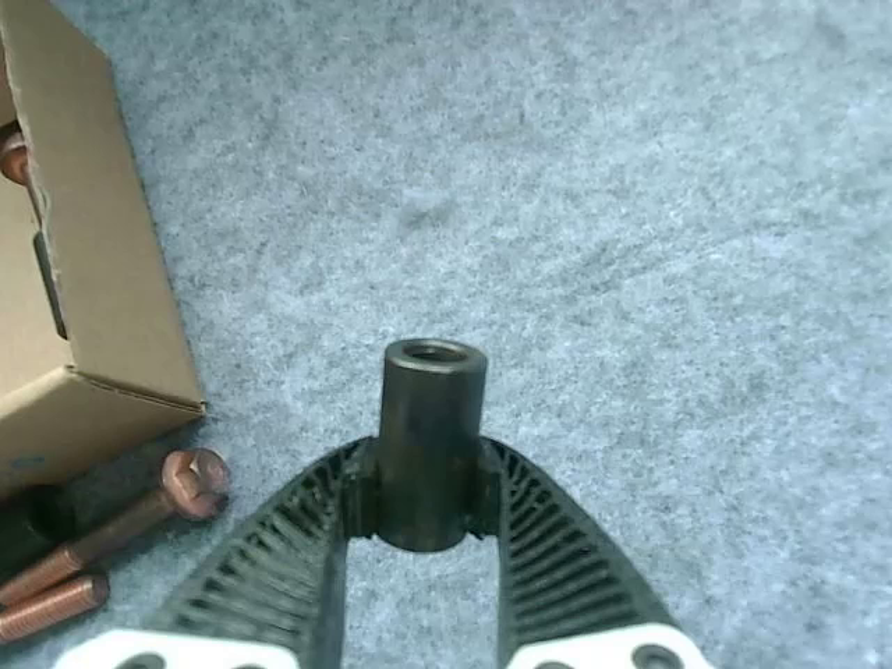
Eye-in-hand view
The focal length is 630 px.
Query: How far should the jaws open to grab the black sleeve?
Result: 17 mm
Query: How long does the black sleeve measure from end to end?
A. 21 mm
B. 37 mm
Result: B
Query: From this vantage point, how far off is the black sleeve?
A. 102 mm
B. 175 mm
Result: A
